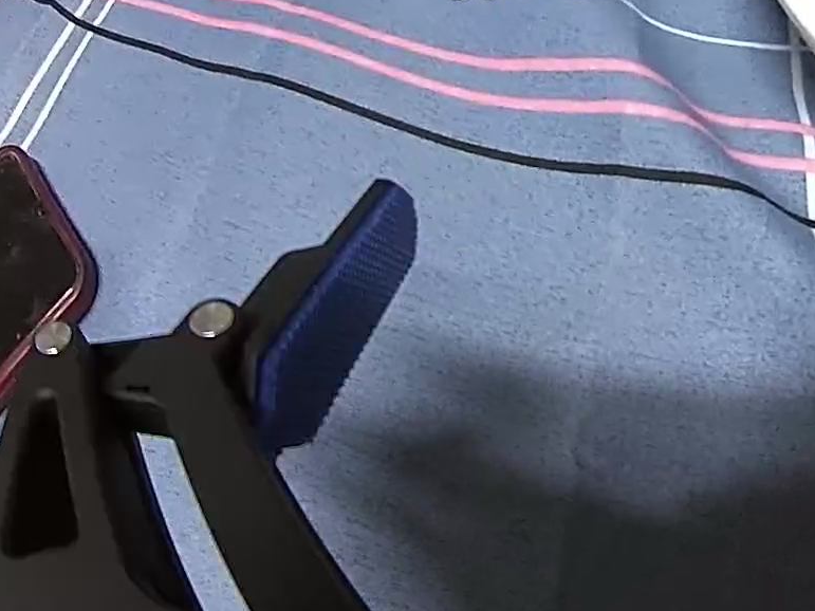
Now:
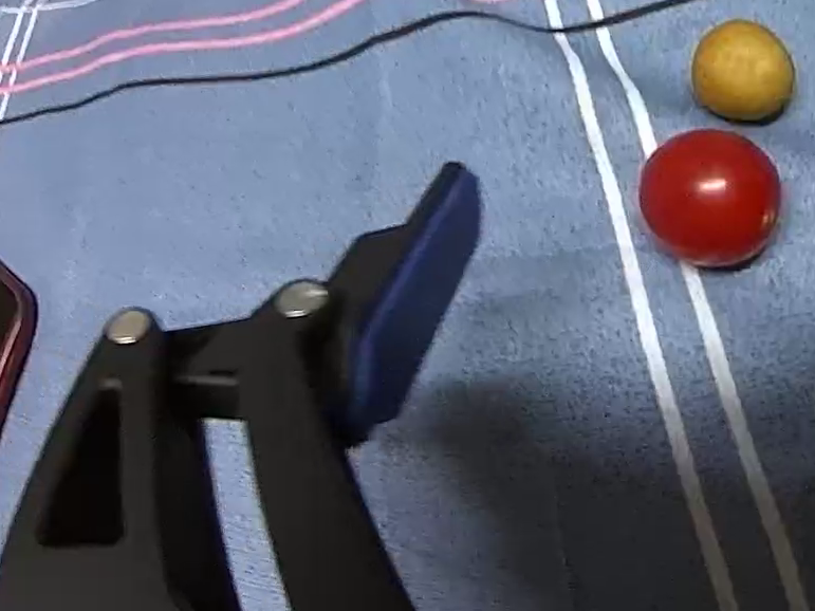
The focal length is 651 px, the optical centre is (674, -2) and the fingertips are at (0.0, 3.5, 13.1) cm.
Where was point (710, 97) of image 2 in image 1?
out of view
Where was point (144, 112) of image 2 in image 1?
[293, 125]
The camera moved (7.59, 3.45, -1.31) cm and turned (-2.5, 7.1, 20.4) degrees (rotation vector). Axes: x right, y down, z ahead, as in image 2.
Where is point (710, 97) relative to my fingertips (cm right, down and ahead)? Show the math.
Match in image 1: out of view, so can't triangulate
Estimated depth ≈ 16.6 cm
Right of the camera = (x − centre x) × depth ÷ focal length = (710 − 674) × 16.6 ÷ 651 = 0.9 cm
Down from the camera = (y − centre y) × depth ÷ focal length = (97 − (-2)) × 16.6 ÷ 651 = 2.5 cm
From the fingertips = (right, down, depth) − fingertips = (0.9, 2.5, 16.6) − (0.0, 3.5, 13.1) = (0.9, -1.0, 3.5) cm
Is that point where the fingertips would close? no
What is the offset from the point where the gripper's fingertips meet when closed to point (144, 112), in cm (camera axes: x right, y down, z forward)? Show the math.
Match in image 1: (293, 125)
Lens distortion: large, but it has little effect on this depth
With the camera's turn undone = (293, 125) rotated by (2.5, -7.1, -20.4) degrees = (254, 253)
Disparity in y = 253 − 112 = 141 px
Pixels from centre = 253 − (-2) = 255 px
Depth = (focal length × move down − pixels from centre × move ahead) ÷ disparity = (651 × 3.45 − 255 × (-1.31)) ÷ 141 = (2245.95 − (-334.05)) ÷ 141 = 2580 ÷ 141 = 18.3 cm
Right of the camera ≈ -20.1 cm
Down from the camera ≈ 4.3 cm
From the fingertips = (right, down, depth) − fingertips = (-20.1, 4.3, 18.3) − (0.0, 3.5, 13.1) = (-20.1, 0.8, 5.2) cm
Is that point where the fingertips would close? no
